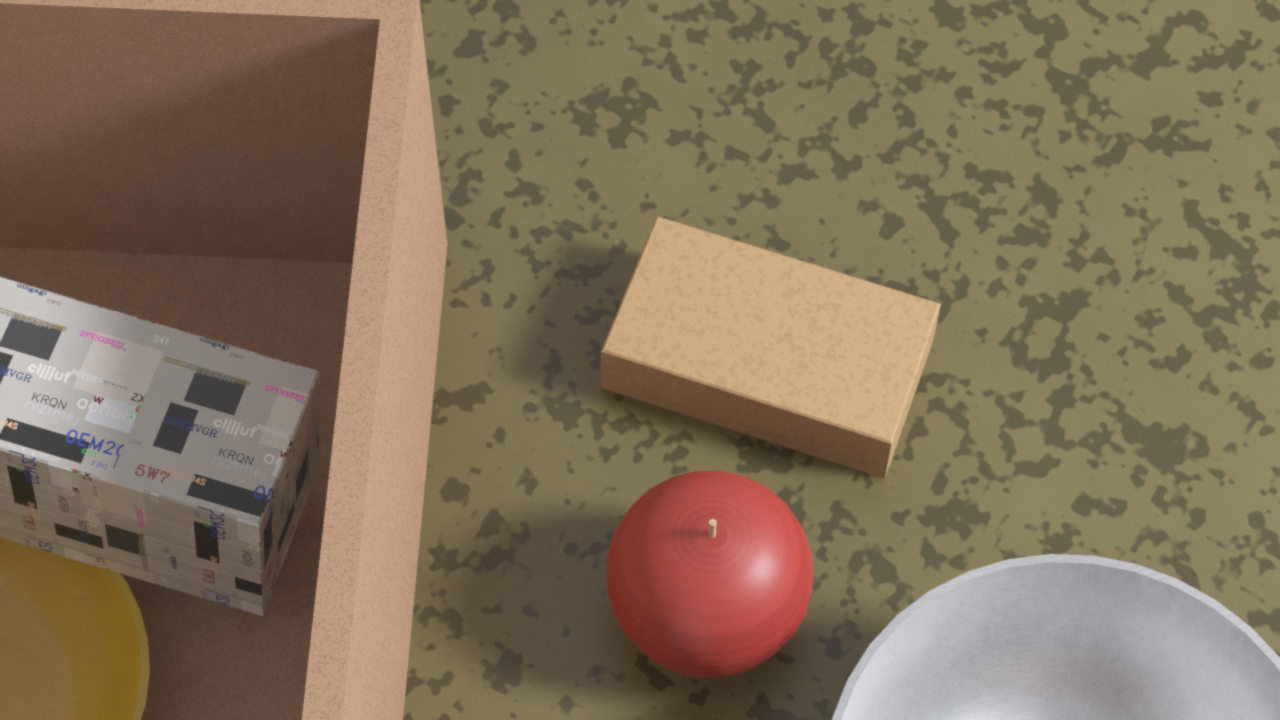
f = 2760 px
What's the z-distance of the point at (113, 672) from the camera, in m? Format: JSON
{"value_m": 0.981}
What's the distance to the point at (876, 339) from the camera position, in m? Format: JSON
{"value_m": 1.028}
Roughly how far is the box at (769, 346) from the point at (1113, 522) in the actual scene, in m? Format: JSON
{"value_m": 0.144}
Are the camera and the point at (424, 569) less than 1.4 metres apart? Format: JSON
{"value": true}
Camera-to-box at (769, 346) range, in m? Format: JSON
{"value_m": 1.027}
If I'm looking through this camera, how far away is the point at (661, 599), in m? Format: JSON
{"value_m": 0.950}
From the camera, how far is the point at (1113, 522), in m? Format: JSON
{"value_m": 1.028}
